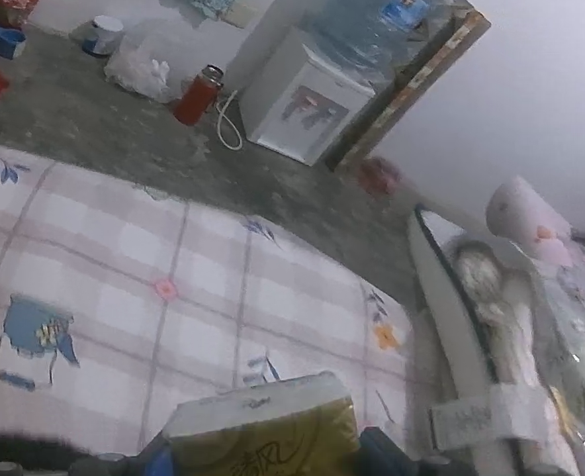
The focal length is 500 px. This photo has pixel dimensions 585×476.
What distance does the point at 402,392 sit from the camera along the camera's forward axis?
20.32 inches

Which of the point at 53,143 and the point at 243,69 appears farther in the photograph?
the point at 243,69

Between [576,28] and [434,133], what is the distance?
770 millimetres

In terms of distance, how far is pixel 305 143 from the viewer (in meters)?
1.699

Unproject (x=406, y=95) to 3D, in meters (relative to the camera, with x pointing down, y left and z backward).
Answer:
(-0.510, -0.396, -1.655)

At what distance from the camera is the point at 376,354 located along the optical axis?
52.5cm

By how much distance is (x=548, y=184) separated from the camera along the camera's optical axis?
215.5cm

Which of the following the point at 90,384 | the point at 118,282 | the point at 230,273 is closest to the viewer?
the point at 90,384

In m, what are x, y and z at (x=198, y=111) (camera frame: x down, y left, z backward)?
(-0.396, 0.284, -1.476)

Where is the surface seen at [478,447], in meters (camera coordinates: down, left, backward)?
(0.211, -0.198, -0.455)

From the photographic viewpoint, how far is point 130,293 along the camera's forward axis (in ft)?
1.328

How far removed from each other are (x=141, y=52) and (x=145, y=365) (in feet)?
4.317

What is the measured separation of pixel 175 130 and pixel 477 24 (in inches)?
41.27

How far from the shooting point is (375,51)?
1.495 meters

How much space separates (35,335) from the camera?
326 millimetres

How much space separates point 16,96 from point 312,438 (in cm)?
132.5

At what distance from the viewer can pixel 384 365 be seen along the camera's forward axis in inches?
20.59

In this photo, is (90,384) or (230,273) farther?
(230,273)

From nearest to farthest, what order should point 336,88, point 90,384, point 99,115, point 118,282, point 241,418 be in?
point 241,418 → point 90,384 → point 118,282 → point 99,115 → point 336,88

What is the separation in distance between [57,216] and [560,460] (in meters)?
0.536

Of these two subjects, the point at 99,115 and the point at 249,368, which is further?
the point at 99,115

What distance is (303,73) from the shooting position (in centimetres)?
149.5

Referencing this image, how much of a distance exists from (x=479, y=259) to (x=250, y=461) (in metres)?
0.534
